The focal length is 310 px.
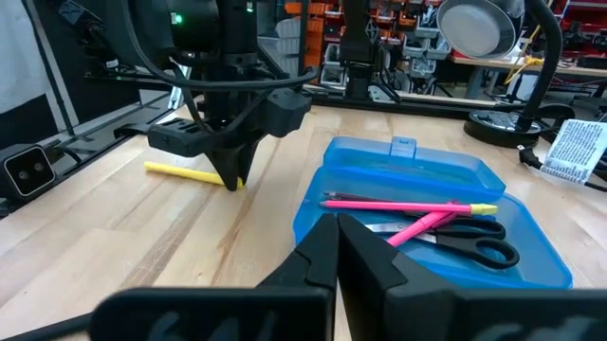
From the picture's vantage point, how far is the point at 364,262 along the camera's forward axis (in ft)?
0.226

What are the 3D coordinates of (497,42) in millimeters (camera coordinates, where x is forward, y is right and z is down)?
(436, 277, -186)

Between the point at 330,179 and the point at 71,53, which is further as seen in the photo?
the point at 71,53

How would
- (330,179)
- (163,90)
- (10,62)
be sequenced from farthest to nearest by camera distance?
(10,62) → (163,90) → (330,179)

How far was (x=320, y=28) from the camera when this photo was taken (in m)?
2.133

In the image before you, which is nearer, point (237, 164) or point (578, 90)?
point (237, 164)

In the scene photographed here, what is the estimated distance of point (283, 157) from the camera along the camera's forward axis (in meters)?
0.445

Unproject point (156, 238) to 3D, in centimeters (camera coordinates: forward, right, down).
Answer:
(28.6, -13.9, 6.3)

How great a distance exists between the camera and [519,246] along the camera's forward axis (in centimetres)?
27.7

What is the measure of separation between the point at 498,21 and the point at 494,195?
0.835 ft

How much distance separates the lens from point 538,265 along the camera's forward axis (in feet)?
0.814

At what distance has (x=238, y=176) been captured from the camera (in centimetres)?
36.0

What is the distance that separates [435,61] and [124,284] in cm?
202.5

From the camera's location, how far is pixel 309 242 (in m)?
0.079

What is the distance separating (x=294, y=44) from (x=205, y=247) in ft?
7.511

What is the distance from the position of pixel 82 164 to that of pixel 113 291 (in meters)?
0.232

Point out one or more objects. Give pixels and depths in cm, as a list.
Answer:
- pink pen [404,205]: 31.8 cm

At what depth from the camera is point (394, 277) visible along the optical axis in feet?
0.202
